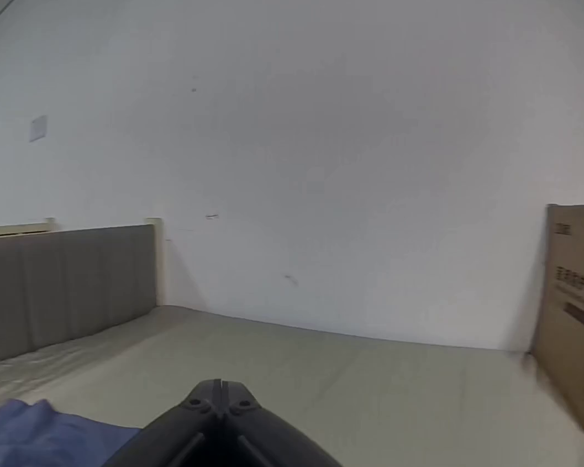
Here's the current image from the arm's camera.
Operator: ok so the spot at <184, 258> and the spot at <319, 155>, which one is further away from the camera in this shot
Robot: spot at <184, 258>
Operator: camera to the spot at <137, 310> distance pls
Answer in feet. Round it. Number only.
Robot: 4
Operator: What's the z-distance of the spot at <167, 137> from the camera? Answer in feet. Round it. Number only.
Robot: 4
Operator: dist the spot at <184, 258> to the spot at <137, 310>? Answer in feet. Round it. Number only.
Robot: 1
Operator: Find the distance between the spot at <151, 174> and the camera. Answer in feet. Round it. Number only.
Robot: 4
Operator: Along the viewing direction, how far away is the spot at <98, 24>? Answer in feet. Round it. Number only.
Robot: 4
